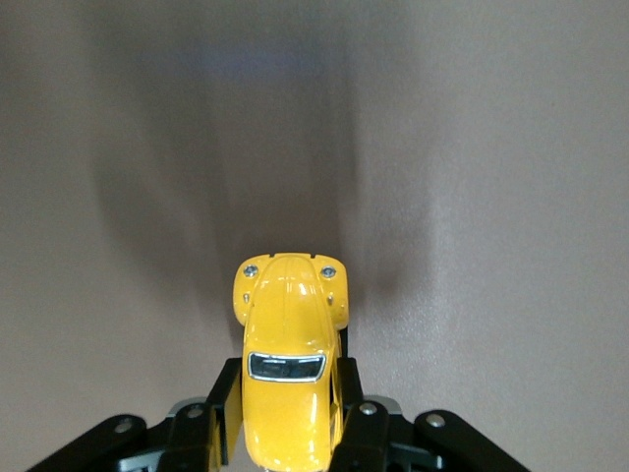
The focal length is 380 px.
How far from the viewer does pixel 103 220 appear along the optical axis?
16.8cm

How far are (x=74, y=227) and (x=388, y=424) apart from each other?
0.155 m

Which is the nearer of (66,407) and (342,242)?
(342,242)

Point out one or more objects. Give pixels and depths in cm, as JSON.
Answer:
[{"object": "glossy yellow beetle-shaped toy car", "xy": [288, 369], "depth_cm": 13.2}]

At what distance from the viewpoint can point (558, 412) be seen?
0.170 meters

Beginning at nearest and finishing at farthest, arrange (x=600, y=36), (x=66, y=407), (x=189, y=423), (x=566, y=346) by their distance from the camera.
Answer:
(x=189, y=423), (x=600, y=36), (x=566, y=346), (x=66, y=407)

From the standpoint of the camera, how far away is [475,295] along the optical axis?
16.2 cm

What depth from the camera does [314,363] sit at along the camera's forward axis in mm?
133

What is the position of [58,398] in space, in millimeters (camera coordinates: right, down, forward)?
(-131, 81, 190)

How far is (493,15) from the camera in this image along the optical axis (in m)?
0.137

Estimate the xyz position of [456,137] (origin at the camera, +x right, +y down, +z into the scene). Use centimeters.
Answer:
(5.4, -3.9, 14.8)

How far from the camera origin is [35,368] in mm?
187

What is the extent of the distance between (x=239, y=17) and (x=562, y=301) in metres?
0.174

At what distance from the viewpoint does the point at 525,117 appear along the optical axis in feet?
0.473

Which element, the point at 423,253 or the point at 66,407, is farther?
the point at 66,407

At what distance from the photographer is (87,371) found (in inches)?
7.32

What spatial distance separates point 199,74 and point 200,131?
2.2 cm

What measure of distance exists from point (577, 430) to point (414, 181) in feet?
0.445
